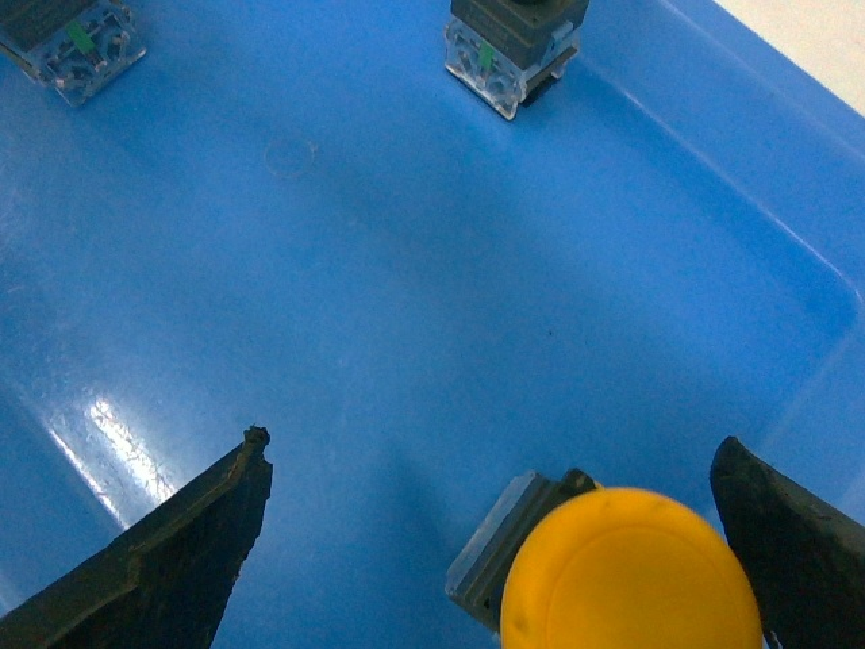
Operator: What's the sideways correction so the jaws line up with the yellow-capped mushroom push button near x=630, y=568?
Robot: right: 0.7 in
